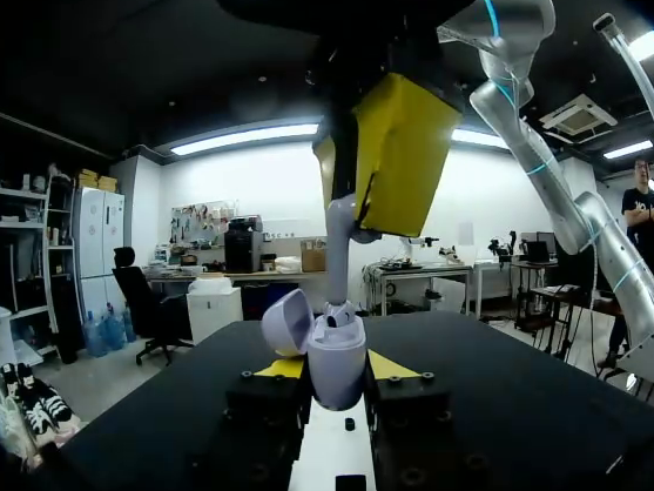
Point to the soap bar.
no soap bar in this image
camera to the point at (254, 113) distance pls
Report lengths in centimeters. Round it. Don't use digits.
two hundred ninety centimetres
farther from camera: the point at (132, 264) than the point at (169, 249)? Yes or no?
no
Can you see the earbud case? Yes or no?
yes
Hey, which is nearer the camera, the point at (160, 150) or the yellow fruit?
not visible
